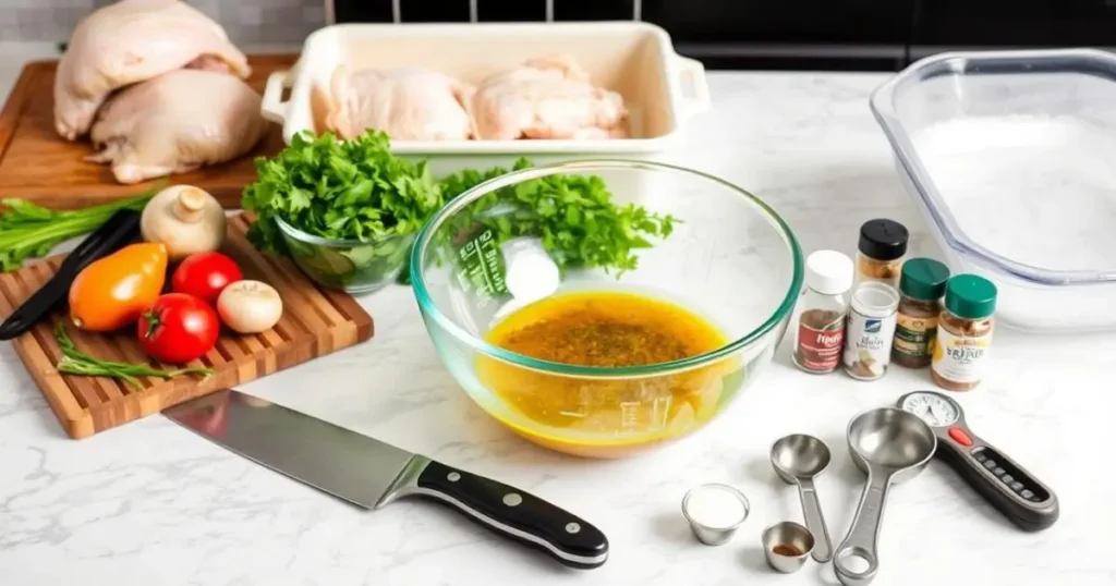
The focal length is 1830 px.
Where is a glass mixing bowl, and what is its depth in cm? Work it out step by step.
Position in the image: (676, 271)
Endpoints: (421, 312), (799, 291)
Span in pixels = sqrt((799 - 421)^2 + (312 - 291)^2) = 379 px
True span ≈ 27.3 cm
Depth = focal length * true span / span in pixels = 1830 * 27.3 / 379 = 131.8 cm
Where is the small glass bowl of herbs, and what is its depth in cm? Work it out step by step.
Position in the image: (341, 209)
Endpoints: (243, 197), (437, 209)
Span in pixels = sqrt((437 - 243)^2 + (209 - 197)^2) = 194 px
True span ≈ 14.1 cm
Depth = focal length * true span / span in pixels = 1830 * 14.1 / 194 = 133.0 cm
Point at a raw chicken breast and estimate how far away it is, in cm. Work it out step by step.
Position in the image: (177, 125)
Endpoints: (94, 143), (259, 105)
Span in pixels = sqrt((259 - 94)^2 + (143 - 105)^2) = 169 px
True span ≈ 13.8 cm
Depth = focal length * true span / span in pixels = 1830 * 13.8 / 169 = 149.4 cm
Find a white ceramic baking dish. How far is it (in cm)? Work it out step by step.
Position in the image: (504, 49)
Endpoints: (276, 73), (707, 89)
Span in pixels = sqrt((707 - 276)^2 + (89 - 73)^2) = 431 px
True span ≈ 36.7 cm
Depth = focal length * true span / span in pixels = 1830 * 36.7 / 431 = 155.8 cm
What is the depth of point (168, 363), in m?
1.28
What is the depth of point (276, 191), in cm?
131.5
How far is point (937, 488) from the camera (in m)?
1.21
